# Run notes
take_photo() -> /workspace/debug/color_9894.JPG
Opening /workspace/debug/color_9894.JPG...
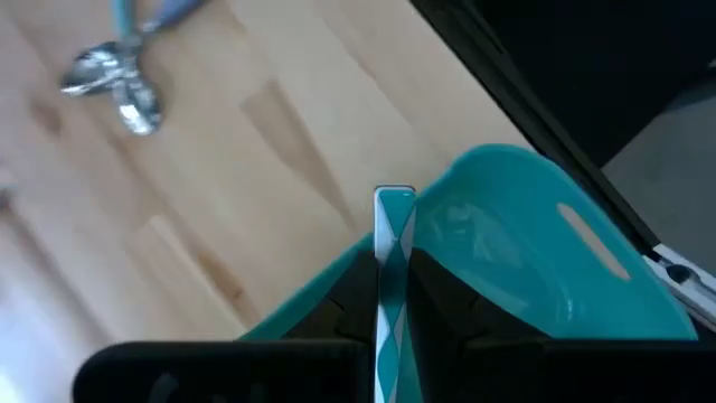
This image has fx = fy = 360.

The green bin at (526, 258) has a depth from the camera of 8.6 inches.
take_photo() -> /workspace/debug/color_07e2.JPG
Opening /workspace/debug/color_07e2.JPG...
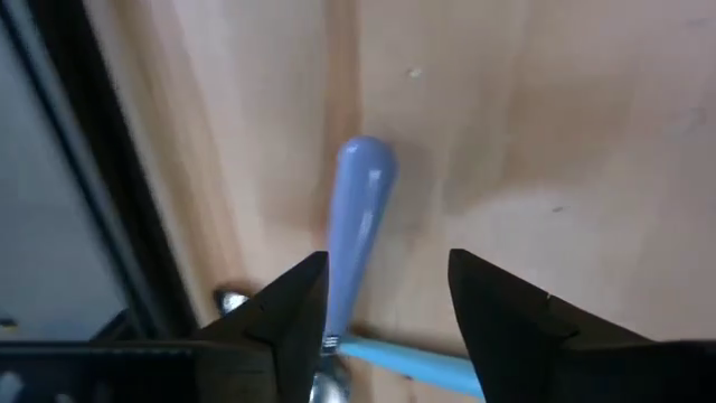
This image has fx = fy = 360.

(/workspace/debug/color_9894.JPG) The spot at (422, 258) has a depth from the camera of 3.9 inches.
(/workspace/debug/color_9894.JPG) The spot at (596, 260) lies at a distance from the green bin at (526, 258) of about 1.5 inches.
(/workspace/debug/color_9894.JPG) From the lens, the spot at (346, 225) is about 9.3 inches away.
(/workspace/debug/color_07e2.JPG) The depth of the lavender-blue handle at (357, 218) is 4.2 inches.
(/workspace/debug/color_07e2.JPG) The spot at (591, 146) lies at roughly 3.6 inches from the camera.
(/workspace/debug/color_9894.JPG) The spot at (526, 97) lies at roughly 8.6 inches from the camera.
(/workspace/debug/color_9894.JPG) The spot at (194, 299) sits 9.8 inches from the camera.
